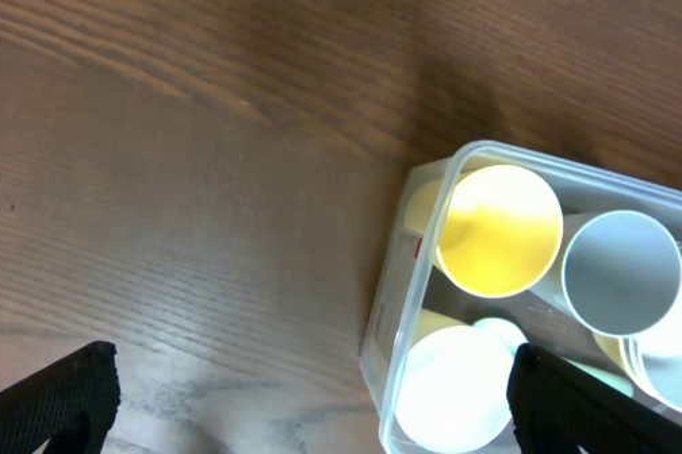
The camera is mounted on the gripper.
### Can you see if the yellow cup at pixel (498, 249) is left of the fingertips?
No

### Can you see if the container at pixel (592, 189) is left of the fingertips?
No

### The container at pixel (592, 189) is how far from the camera?
10.1 in

